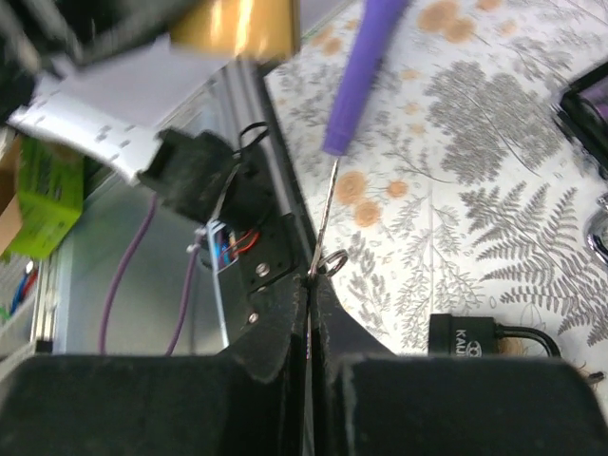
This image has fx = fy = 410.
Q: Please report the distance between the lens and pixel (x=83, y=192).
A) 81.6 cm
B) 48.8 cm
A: A)
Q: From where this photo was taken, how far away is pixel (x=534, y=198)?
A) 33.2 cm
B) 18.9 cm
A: A)
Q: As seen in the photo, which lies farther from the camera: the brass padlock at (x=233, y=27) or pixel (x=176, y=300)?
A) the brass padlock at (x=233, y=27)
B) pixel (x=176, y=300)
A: B)
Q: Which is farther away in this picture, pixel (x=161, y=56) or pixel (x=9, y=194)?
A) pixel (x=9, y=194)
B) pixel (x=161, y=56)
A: A)
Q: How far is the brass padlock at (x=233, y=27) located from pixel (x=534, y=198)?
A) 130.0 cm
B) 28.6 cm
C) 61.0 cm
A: B)
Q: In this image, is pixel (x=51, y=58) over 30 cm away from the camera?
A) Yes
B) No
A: B)
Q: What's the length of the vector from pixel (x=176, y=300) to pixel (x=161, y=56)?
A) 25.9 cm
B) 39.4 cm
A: B)
